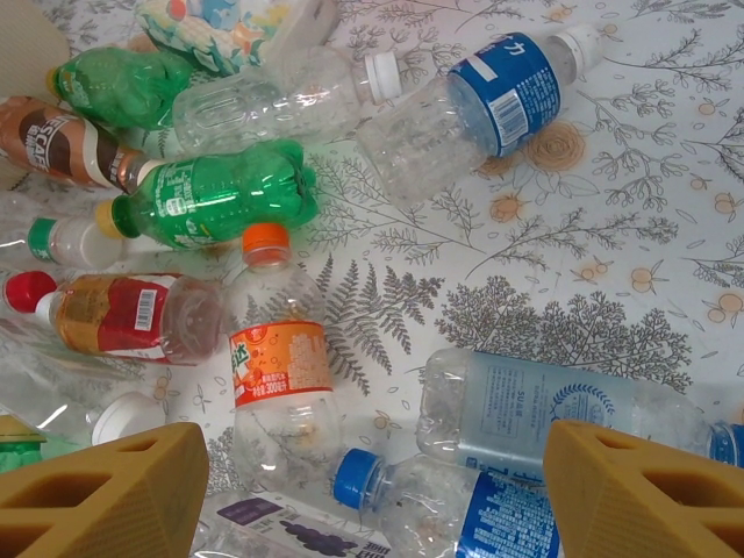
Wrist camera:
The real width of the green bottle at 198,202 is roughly 5.7 centimetres.
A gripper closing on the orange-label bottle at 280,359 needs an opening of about 5.3 centimetres.
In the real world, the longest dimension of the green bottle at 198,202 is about 16.1 centimetres.
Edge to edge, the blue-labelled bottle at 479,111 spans 6.2 centimetres.
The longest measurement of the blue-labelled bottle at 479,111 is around 16.3 centimetres.
